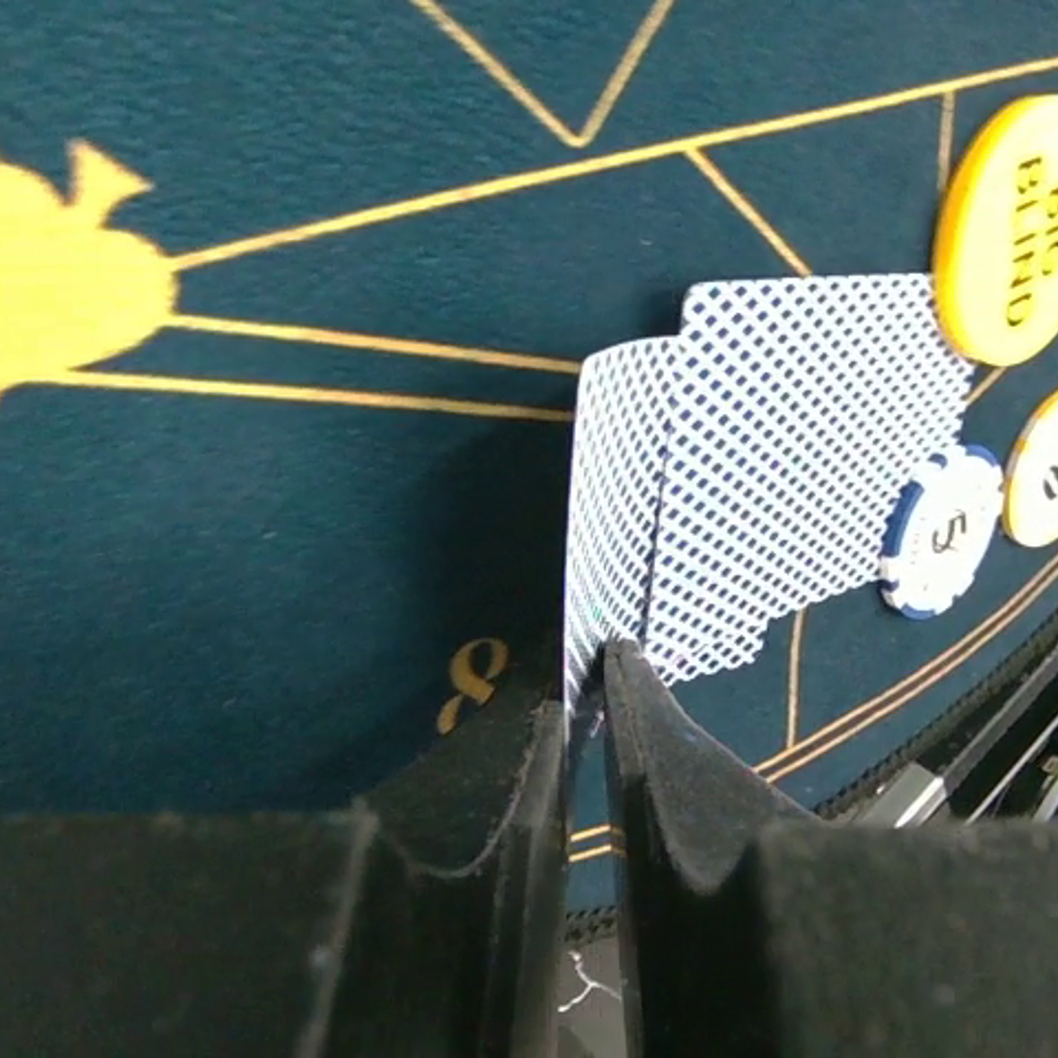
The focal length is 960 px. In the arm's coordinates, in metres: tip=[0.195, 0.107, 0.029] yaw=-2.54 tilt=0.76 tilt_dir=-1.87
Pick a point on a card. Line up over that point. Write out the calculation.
Card: at (611, 519)
Spot straight below the gripper: (586, 651)
Offset right in the picture ≈ 0.006 m
Offset up in the picture ≈ 0.020 m
Picture right, in the arm's axes = (cos(yaw), sin(yaw)) = (cos(-2.54), sin(-2.54)) = (-0.824, -0.566)
Picture up, in the arm's axes = (-sin(yaw), cos(yaw)) = (0.566, -0.824)
Move = offset right * picture right + offset up * picture up = 0.006 * (-0.824, -0.566) + 0.020 * (0.566, -0.824) = (0.006, -0.020) m
Goal = tip + move = (0.195, 0.107) + (0.006, -0.020) = (0.201, 0.087) m
Length of the move = sqrt(0.006^2 + (-0.020)^2) = 0.021 m
Lined up before moving (within 0.02 m)? 0.021 >= 0.02, so no
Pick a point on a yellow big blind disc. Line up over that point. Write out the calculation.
Yellow big blind disc: at (1021, 230)
Spot straight below the gripper: (586, 651)
Offset right in the picture ≈ 0.100 m
Offset up in the picture ≈ 0.056 m
Picture right, in the arm's axes = (cos(yaw), sin(yaw)) = (cos(-2.54), sin(-2.54)) = (-0.824, -0.566)
Picture up, in the arm's axes = (-sin(yaw), cos(yaw)) = (0.566, -0.824)
Move = offset right * picture right + offset up * picture up = 0.100 * (-0.824, -0.566) + 0.056 * (0.566, -0.824) = (-0.051, -0.103) m
Goal = tip + move = (0.195, 0.107) + (-0.051, -0.103) = (0.144, 0.004) m
Length of the move = sqrt((-0.051)^2 + (-0.103)^2) = 0.115 m
Lined up before moving (within 0.02 m)? 0.115 >= 0.02, so no
